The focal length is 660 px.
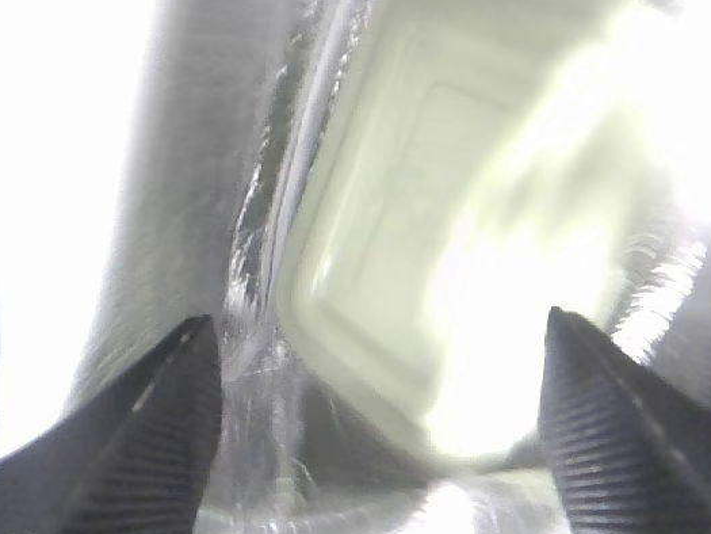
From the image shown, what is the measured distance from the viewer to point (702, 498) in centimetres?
6.7

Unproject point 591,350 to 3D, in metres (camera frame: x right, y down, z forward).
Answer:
(0.036, 0.013, 0.101)

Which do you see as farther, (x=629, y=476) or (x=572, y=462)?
(x=572, y=462)

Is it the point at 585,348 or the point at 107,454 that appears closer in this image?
the point at 107,454

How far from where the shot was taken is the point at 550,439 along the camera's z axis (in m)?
0.116

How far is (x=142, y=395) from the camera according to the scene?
9.2cm

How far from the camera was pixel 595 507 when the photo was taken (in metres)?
0.098

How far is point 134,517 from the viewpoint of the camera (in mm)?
86

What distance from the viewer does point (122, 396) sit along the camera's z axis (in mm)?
93

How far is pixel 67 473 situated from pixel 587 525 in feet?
0.239

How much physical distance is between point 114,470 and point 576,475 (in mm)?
67

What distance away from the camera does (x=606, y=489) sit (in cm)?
9.3

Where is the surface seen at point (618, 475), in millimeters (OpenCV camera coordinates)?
(35, 27, 89)

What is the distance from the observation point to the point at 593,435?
3.80 inches

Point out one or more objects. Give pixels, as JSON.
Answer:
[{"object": "box", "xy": [471, 180]}]
